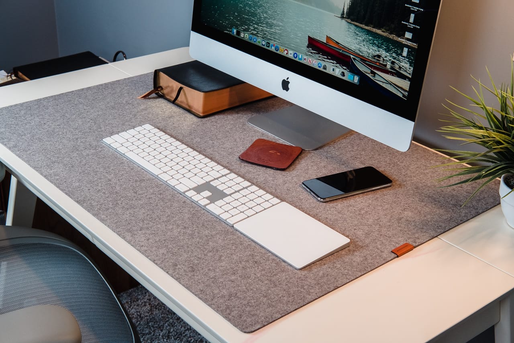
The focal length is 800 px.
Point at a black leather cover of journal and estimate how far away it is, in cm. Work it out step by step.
Location: (203, 88)
Edge pixels: (153, 80), (270, 95)
Size in pixels = √((270 - 153)² + (95 - 80)²) = 118 px
Real size ≈ 23.0 cm
Distance = focal length · real size / size in pixels = 800 · 23.0 / 118 = 155.9 cm
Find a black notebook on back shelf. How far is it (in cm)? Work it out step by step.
Location: (58, 65)
Edge pixels: (14, 73), (106, 61)
Size in pixels = √((106 - 14)² + (73 - 61)²) = 93 px
Real size ≈ 23.2 cm
Distance = focal length · real size / size in pixels = 800 · 23.2 / 93 = 199.6 cm
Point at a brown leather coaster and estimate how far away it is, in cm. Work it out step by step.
Location: (271, 154)
Edge pixels: (240, 154), (298, 154)
Size in pixels = 298 - 240 = 58 px
Real size ≈ 10.3 cm
Distance = focal length · real size / size in pixels = 800 · 10.3 / 58 = 142.1 cm
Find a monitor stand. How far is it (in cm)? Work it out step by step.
Location: (298, 126)
Edge pixels: (249, 118), (347, 132)
Size in pixels = √((347 - 249)² + (132 - 118)²) = 99 px
Real size ≈ 18.6 cm
Distance = focal length · real size / size in pixels = 800 · 18.6 / 99 = 150.3 cm
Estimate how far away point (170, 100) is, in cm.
157.9
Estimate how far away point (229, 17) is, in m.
1.526
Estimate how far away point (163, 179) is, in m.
1.309
